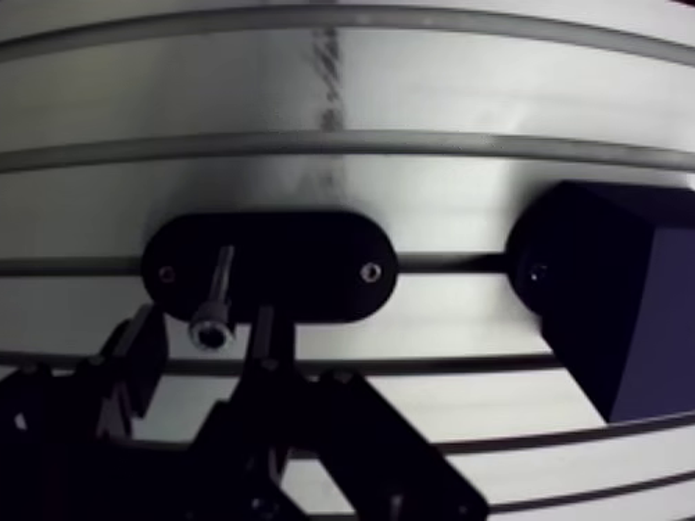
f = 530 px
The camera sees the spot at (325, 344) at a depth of 23 centimetres.
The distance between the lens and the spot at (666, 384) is 17 centimetres.
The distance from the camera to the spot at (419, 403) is 25 centimetres.
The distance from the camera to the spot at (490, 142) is 21 centimetres.
